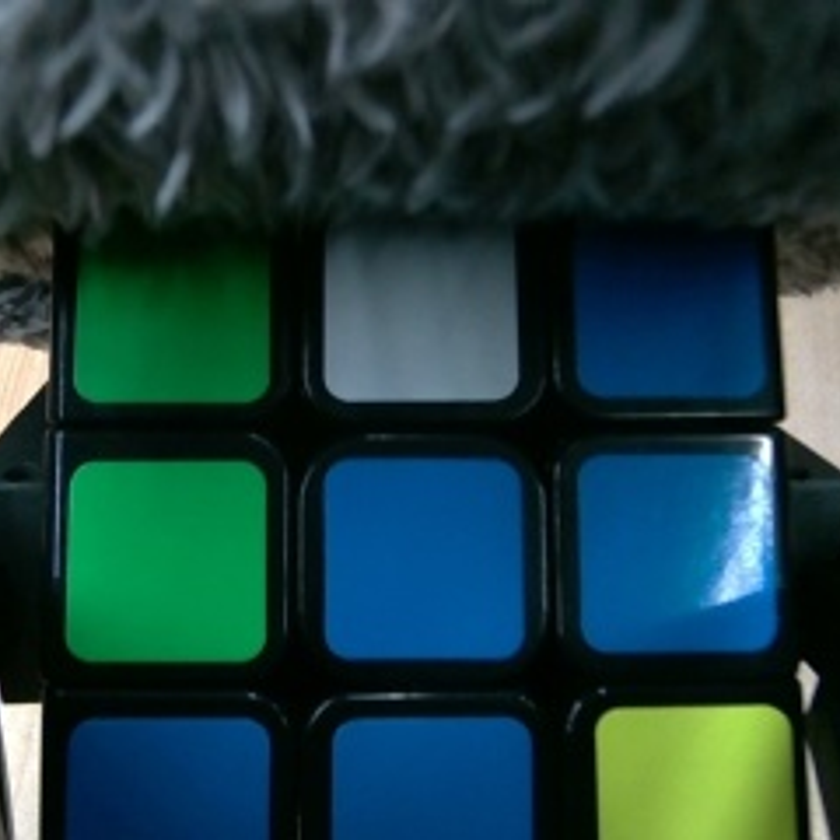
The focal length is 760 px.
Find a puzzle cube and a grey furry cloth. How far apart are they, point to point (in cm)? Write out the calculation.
Puzzle cube: pixel (421, 561), depth ≈ 6.7 cm
Grey furry cloth: pixel (362, 106), depth ≈ 5.6 cm
Offset in the image plane ≈ 3.6 cm
Depth offset = 6.7 - 5.6 = 1.1 cm
Straight-line distance = √(offset in the image plane² + depth offset²) = √(3.6² + 1.1²) = 3.8 cm
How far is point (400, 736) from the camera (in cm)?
6.7
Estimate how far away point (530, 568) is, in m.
0.07
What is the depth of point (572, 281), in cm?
6.7
